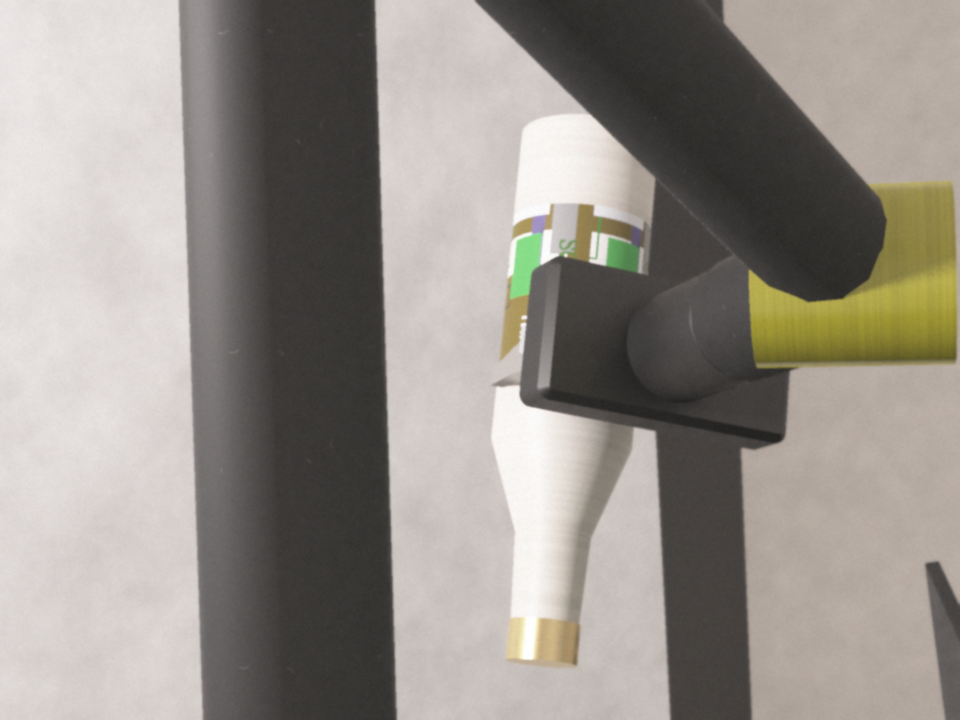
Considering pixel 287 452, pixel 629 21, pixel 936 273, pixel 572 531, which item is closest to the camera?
pixel 287 452

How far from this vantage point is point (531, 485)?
0.823 metres

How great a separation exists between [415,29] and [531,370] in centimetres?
67.5

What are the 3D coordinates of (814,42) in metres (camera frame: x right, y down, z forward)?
(0.499, -0.473, 2.965)

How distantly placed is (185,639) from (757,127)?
2.833 ft

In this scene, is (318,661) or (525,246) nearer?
(318,661)

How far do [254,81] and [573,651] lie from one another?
0.428m

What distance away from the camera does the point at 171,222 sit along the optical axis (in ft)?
4.237

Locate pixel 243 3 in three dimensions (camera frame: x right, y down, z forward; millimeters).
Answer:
(-52, -79, 440)

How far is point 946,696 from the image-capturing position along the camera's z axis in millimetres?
1071

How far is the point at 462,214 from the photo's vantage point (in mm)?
1428

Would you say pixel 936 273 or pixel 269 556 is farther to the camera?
pixel 936 273

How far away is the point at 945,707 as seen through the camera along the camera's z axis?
1.086 meters

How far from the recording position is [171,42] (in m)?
1.272

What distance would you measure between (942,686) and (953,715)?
0.035 metres

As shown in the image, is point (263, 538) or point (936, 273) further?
point (936, 273)

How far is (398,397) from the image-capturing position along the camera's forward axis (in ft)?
4.657

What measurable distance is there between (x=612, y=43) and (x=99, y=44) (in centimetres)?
77.1

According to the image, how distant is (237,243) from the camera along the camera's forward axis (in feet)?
1.452

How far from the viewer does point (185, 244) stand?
1.300m

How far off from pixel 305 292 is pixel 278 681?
0.087 meters

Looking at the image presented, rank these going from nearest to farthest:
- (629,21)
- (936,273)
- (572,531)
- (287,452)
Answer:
1. (287,452)
2. (629,21)
3. (936,273)
4. (572,531)

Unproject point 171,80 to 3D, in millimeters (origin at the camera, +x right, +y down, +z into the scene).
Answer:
(-198, -179, 1276)
